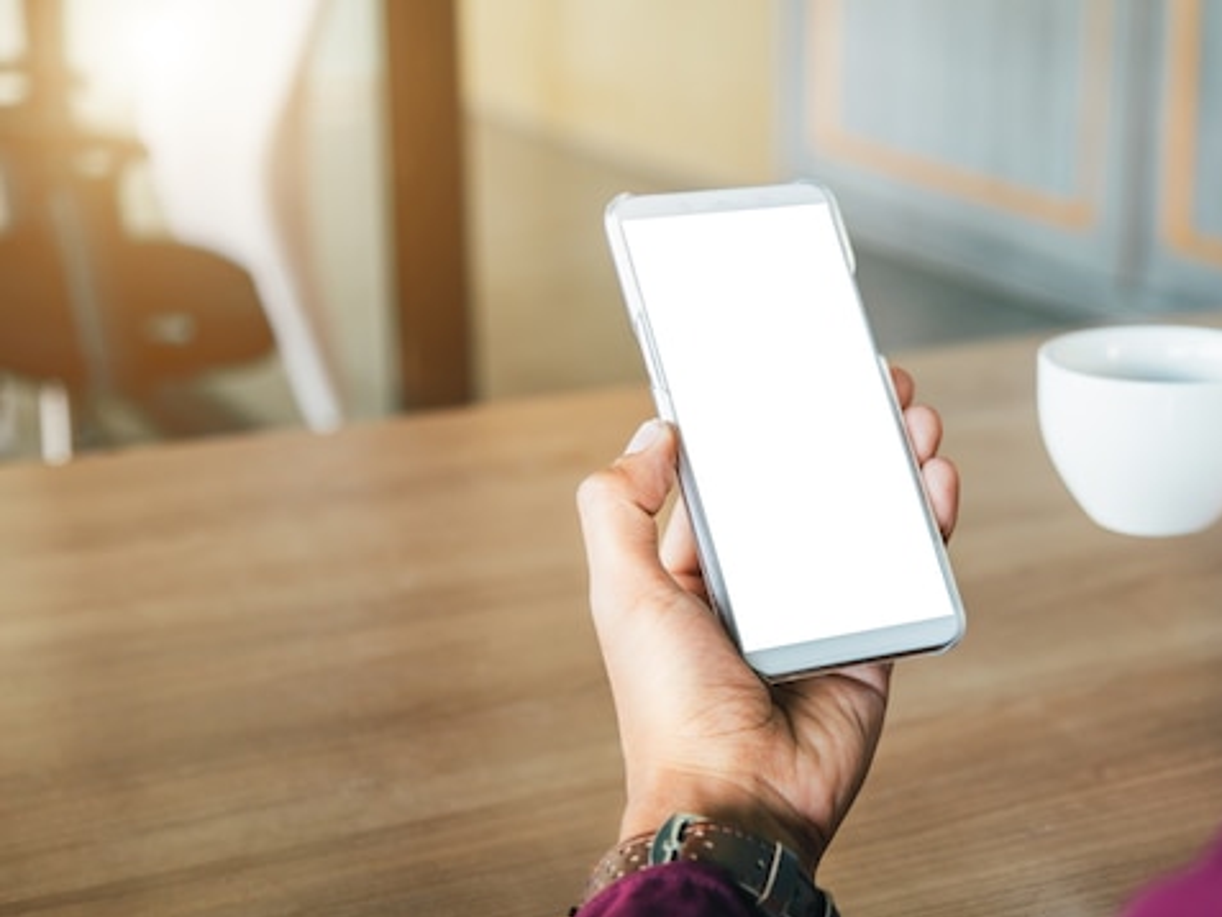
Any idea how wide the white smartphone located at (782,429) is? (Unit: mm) Just about 73 mm.
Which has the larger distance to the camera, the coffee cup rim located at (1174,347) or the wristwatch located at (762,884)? The coffee cup rim lies farther out.
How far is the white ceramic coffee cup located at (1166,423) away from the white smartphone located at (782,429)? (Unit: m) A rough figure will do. Looks like 0.14 m.
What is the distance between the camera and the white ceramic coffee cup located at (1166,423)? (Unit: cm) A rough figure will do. That's 103 cm.
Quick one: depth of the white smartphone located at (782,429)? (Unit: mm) That's 967 mm.
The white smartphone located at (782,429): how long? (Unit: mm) 160 mm end to end.
